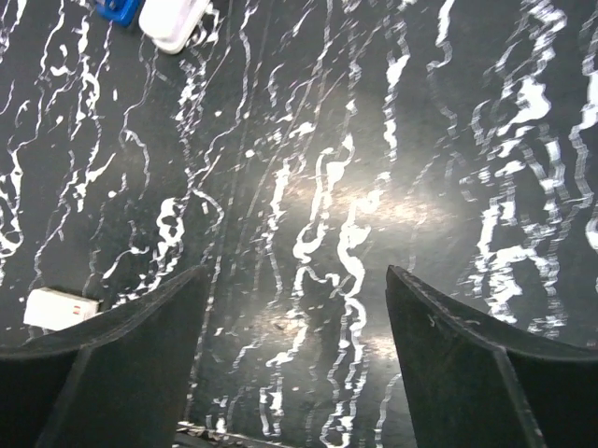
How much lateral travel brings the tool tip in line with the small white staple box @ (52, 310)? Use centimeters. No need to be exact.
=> Left: 22 centimeters
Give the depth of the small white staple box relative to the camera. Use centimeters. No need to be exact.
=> 33 centimeters
